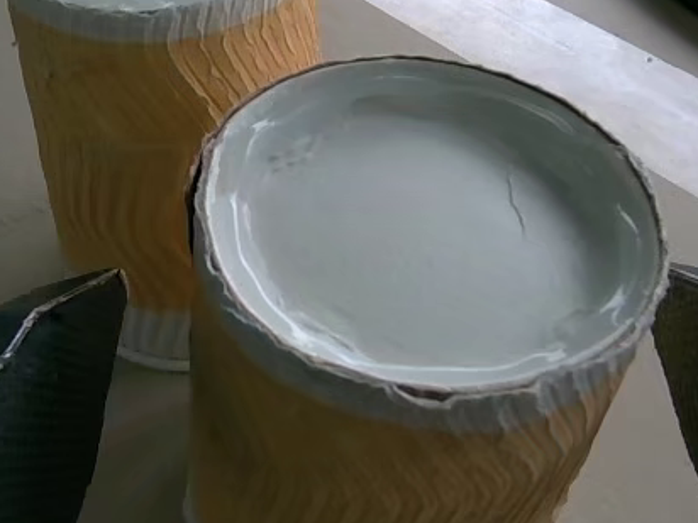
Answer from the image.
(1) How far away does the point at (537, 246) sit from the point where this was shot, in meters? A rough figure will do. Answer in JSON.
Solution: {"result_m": 0.08}
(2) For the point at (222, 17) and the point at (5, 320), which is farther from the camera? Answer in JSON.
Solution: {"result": "point at (222, 17)"}
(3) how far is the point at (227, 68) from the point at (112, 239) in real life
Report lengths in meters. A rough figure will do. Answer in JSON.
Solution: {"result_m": 0.04}
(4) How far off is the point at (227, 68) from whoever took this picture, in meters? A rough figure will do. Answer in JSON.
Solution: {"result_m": 0.10}
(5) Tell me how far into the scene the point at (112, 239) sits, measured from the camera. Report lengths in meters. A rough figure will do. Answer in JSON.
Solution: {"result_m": 0.12}
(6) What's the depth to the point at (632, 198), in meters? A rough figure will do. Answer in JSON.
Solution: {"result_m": 0.08}
